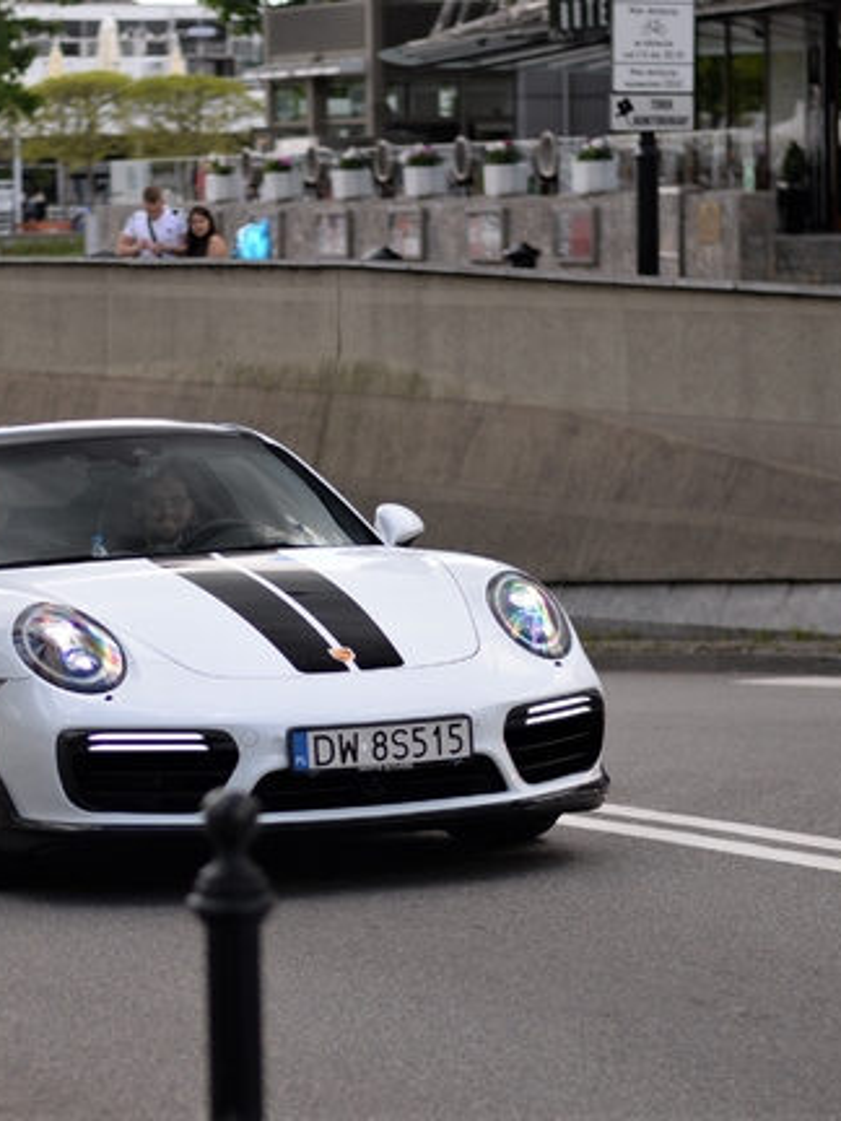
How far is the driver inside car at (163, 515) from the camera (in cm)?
925.0
